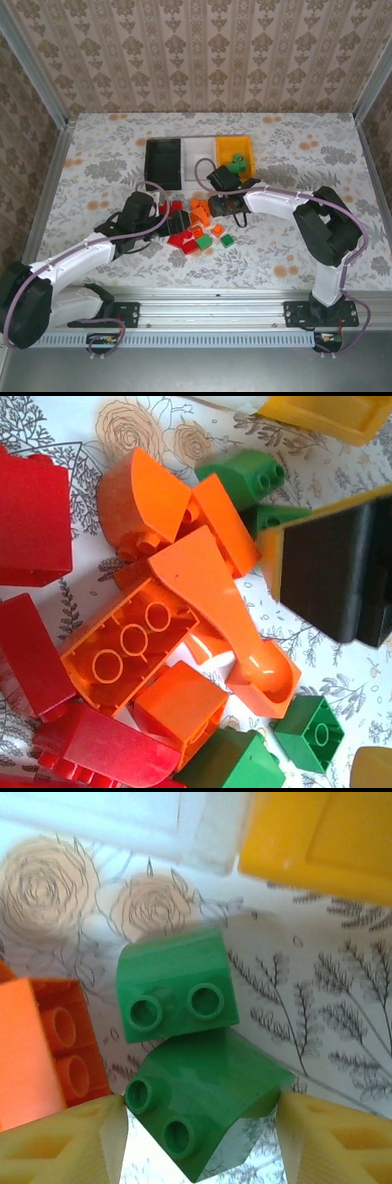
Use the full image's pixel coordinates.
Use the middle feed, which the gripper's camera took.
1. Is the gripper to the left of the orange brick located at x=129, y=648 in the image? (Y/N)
N
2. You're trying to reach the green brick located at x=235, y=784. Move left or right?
right
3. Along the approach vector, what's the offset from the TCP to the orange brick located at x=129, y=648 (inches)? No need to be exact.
3 in
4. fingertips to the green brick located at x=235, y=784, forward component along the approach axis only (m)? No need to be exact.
0.05 m
